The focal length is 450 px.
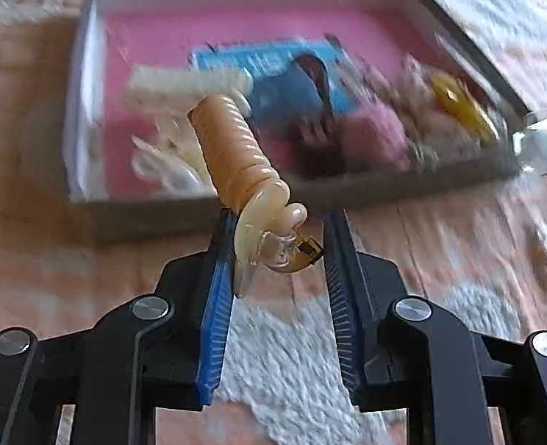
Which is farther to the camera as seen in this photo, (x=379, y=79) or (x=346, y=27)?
(x=346, y=27)

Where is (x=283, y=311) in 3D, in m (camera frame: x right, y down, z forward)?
(0.005, 0.045, 0.227)

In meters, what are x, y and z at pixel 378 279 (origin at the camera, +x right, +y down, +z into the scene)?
(0.022, 0.013, 0.095)

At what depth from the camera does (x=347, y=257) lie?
100 mm

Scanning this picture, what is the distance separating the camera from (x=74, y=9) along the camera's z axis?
0.326m

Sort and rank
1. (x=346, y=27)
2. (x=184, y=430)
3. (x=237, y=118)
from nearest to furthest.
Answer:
1. (x=237, y=118)
2. (x=184, y=430)
3. (x=346, y=27)

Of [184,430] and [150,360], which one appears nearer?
[150,360]

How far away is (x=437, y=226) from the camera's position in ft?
0.885

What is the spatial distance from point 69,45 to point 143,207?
181 mm

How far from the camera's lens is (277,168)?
267mm

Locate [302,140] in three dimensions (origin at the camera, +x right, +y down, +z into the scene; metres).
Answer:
(0.017, -0.048, 0.263)

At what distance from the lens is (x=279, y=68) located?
0.318 meters

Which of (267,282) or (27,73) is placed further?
(27,73)

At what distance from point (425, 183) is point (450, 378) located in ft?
0.674

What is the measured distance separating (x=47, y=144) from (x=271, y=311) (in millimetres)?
164

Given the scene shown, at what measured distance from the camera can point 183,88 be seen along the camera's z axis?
241mm

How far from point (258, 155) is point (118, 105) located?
0.603ft

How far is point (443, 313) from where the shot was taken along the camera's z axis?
3.22 inches

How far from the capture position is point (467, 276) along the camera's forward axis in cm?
25.5

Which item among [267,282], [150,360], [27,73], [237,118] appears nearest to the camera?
[150,360]

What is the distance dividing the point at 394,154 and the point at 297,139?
64mm

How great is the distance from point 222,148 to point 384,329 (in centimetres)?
8.0

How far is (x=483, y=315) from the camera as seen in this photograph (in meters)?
0.243
